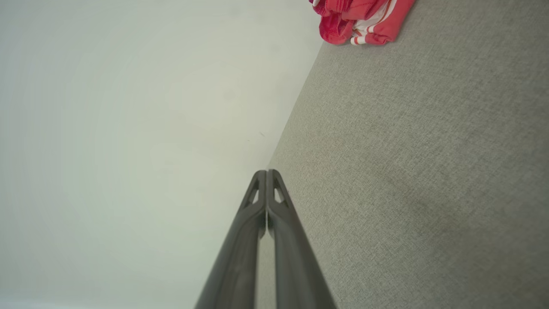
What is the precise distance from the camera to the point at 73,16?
37.7 centimetres

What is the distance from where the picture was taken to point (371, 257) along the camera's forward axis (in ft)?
0.56

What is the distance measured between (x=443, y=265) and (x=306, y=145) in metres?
0.25

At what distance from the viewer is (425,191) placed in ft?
0.47

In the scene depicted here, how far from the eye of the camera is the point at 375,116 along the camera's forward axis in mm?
206

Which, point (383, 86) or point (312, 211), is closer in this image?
point (383, 86)

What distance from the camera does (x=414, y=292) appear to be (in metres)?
0.14

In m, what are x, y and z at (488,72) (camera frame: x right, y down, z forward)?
(0.136, -0.062, 0.126)

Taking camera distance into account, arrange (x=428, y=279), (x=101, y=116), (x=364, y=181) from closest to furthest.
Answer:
(x=428, y=279) < (x=364, y=181) < (x=101, y=116)

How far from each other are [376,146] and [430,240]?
91 millimetres

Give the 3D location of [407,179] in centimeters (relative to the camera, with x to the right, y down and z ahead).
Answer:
(10.2, 0.6, 15.9)

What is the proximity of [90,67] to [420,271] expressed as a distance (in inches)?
24.22

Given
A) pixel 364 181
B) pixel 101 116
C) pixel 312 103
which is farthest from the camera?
pixel 101 116

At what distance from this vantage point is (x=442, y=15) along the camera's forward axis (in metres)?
0.17

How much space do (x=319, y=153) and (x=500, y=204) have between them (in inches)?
7.88

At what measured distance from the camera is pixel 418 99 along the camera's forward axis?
0.17 m

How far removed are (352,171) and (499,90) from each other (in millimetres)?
121

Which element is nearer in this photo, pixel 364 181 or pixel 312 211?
pixel 364 181

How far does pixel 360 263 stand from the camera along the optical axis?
177mm

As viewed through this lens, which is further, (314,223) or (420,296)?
(314,223)

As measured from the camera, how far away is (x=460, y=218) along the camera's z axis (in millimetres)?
123

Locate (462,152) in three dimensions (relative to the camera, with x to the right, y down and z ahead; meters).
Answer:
(0.120, -0.011, 0.130)

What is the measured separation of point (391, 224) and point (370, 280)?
4.8 centimetres
